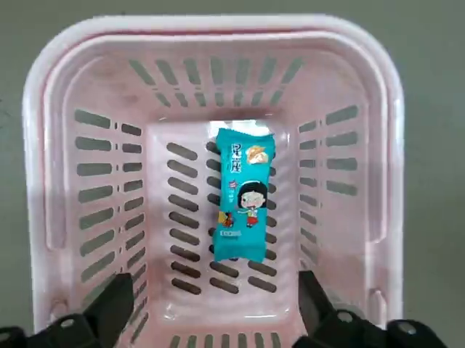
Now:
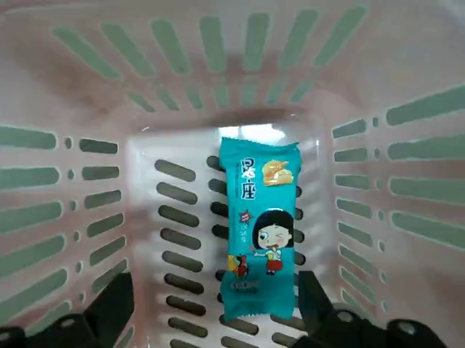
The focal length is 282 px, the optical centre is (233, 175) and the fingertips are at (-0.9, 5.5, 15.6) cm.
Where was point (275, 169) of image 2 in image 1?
[255, 152]
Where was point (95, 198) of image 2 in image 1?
[128, 165]
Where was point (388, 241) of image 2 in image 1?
[324, 201]
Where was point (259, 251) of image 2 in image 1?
[241, 210]
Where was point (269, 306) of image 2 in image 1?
[247, 251]
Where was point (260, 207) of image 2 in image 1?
[244, 178]
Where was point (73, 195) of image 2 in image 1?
[117, 161]
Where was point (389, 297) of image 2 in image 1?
[323, 238]
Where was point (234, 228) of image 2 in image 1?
[224, 191]
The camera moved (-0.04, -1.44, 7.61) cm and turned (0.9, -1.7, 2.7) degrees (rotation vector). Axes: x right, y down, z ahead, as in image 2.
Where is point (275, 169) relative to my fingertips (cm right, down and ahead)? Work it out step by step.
In image 1: (255, 152)
Lens distortion: small
Corrected for the turn = (255, 152) rotated by (-0.9, 1.7, -2.7) degrees = (262, 155)
Shift in y = 155 - 169 = -14 px
Pixels from centre = 155 - 175 = -20 px
Depth = (focal length * move down - pixels from centre * move ahead) / shift = (282 * (-1.44) - (-20) * 7.61) / (-14) = (-406.08 - (-152.2)) / (-14) = -253.88 / (-14) = 18.1 cm
Right of the camera = (x - centre x) * depth / focal length = (275 - 233) * 18.1 / 282 = 2.7 cm
Down from the camera = (y - centre y) * depth / focal length = (169 - 175) * 18.1 / 282 = -0.4 cm
Offset = (right, down, depth) - fingertips = (2.7, -0.4, 18.1) - (-0.9, 5.5, 15.6) = (3.6, -5.9, 2.5) cm
Between the fingers? no
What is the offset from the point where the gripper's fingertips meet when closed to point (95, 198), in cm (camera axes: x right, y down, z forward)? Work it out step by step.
In image 1: (128, 165)
Lens distortion: small
Corrected for the turn = (128, 165) rotated by (-0.9, 1.7, -2.7) degrees = (137, 174)
Shift in x = 137 - 95 = 42 px
Pixels from centre = 137 - 233 = -96 px
Depth = (focal length * move right - pixels from centre * move ahead) / shift = (282 * (-0.04) - (-96) * 7.61) / 42 = (-11.28 - (-730.56)) / 42 = 719.28 / 42 = 17.1 cm
Right of the camera = (x - centre x) * depth / focal length = (95 - 233) * 17.1 / 282 = -8.4 cm
Down from the camera = (y - centre y) * depth / focal length = (198 - 175) * 17.1 / 282 = 1.4 cm
Offset = (right, down, depth) - fingertips = (-8.4, 1.4, 17.1) - (-0.9, 5.5, 15.6) = (-7.5, -4.1, 1.5) cm
Between the fingers? no
